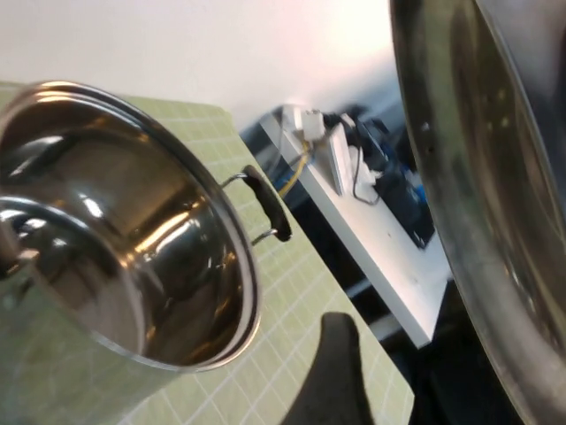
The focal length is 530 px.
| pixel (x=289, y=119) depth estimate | 110 cm |
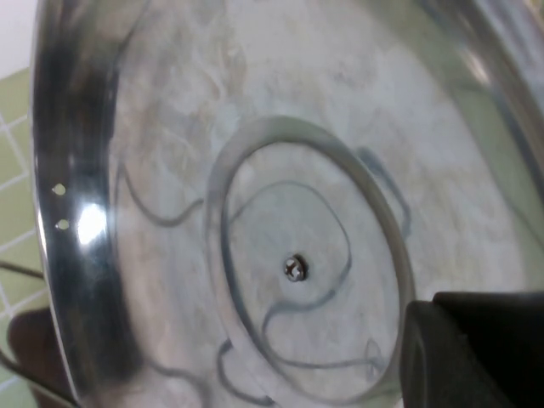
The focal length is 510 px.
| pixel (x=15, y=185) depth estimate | 35 cm |
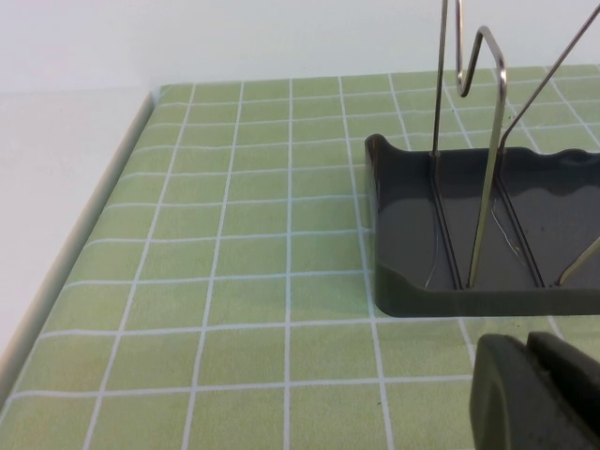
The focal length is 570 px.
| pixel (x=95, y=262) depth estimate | 36 cm |
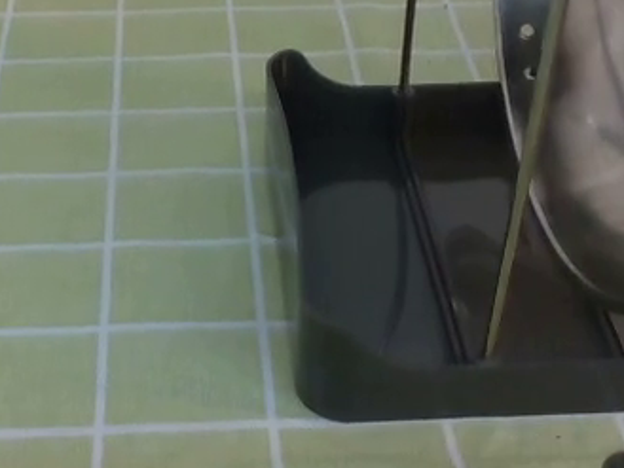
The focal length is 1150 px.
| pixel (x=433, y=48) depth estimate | 48 cm |
